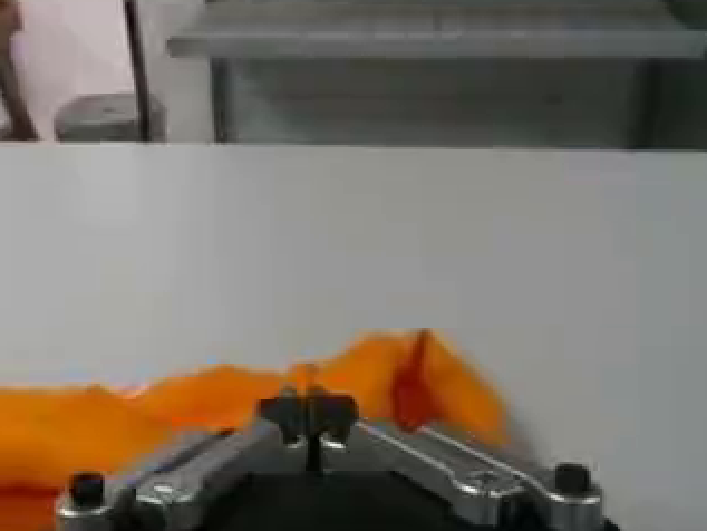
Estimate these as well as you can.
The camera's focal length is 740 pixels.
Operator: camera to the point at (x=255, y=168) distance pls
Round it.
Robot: about 58 centimetres
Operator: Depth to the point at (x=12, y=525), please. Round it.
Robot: about 27 centimetres
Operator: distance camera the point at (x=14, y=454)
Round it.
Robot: about 29 centimetres
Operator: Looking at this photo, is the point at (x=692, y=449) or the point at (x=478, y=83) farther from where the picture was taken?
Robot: the point at (x=478, y=83)
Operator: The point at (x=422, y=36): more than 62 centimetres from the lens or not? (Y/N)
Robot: Y
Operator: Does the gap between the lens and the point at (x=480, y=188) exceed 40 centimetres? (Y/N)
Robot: Y
